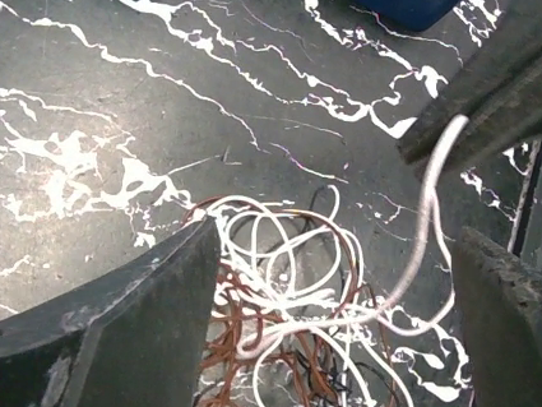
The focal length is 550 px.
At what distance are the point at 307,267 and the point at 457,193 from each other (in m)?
0.122

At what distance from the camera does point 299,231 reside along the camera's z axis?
1.060 ft

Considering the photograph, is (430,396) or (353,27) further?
(353,27)

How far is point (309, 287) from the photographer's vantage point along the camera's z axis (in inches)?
12.54

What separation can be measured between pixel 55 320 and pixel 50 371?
21 millimetres

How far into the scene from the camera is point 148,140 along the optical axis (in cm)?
30.5

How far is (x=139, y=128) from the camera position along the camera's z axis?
30.5cm

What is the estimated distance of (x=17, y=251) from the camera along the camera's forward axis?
27.6cm

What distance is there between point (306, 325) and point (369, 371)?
0.162 ft

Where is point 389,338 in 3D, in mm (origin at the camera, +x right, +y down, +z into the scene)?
(72, 81, 329)

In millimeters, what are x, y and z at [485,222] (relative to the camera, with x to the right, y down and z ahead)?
(149, 14, 368)

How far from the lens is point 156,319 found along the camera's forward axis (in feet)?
0.340

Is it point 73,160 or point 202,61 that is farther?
point 202,61

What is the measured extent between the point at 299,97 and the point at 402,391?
0.187 metres

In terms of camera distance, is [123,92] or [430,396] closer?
[123,92]

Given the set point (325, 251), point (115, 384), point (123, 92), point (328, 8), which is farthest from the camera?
point (328, 8)

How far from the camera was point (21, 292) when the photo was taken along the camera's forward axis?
274 millimetres

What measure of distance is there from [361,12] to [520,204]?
0.586 feet

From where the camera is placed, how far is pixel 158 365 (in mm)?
106

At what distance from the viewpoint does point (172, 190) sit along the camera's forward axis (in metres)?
0.305

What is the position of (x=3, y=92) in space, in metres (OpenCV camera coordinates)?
(-0.131, -0.055, 0.287)

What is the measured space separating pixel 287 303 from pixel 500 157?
19.3cm

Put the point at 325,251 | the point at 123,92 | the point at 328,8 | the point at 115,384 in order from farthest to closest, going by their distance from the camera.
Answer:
the point at 328,8
the point at 325,251
the point at 123,92
the point at 115,384
